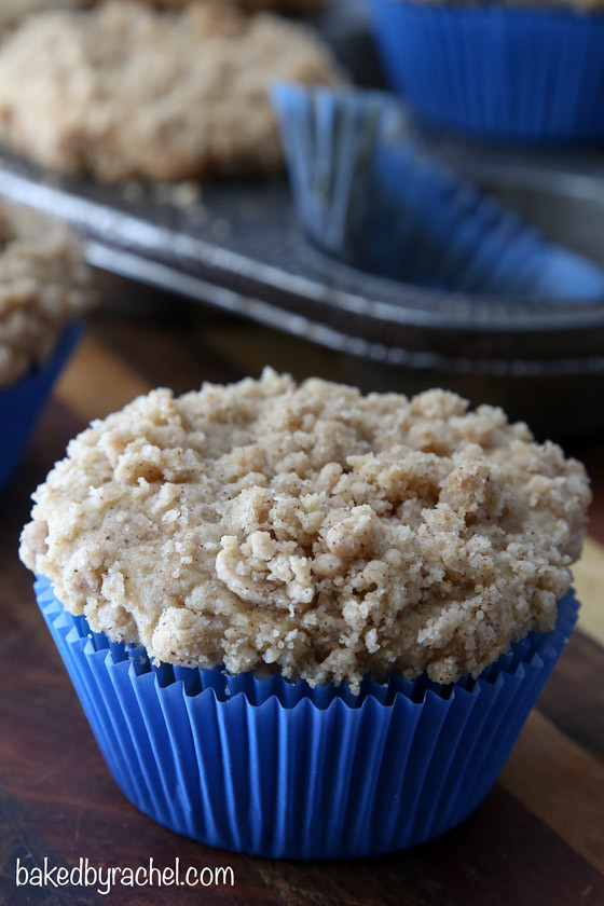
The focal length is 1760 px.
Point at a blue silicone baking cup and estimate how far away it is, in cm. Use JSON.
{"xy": [299, 743], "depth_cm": 23.0}
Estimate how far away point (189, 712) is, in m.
0.229
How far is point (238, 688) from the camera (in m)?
0.228
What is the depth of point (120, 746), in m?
0.245
